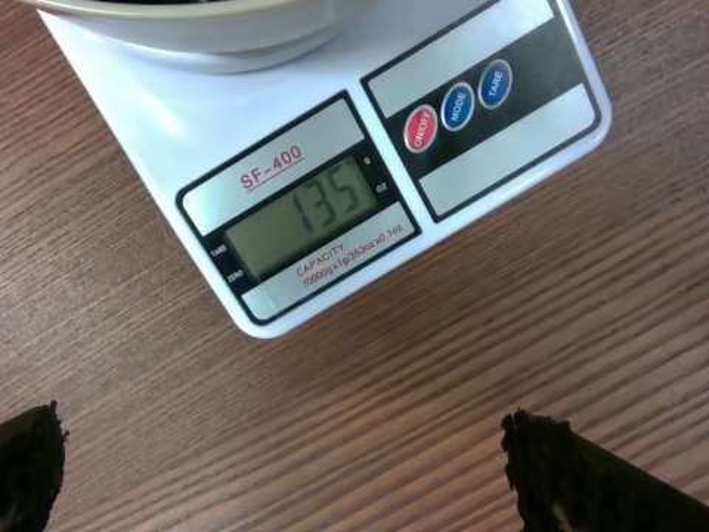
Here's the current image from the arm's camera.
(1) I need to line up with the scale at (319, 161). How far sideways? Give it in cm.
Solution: Right 0.8cm
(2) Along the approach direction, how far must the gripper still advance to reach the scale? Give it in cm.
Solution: 8.9cm
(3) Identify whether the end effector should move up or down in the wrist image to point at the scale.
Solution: Up
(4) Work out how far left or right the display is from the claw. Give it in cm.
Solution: Right 1.2cm
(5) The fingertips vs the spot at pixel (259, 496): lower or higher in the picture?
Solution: Higher
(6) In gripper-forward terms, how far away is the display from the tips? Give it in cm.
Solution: 8.6cm
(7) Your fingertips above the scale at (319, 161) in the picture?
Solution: No
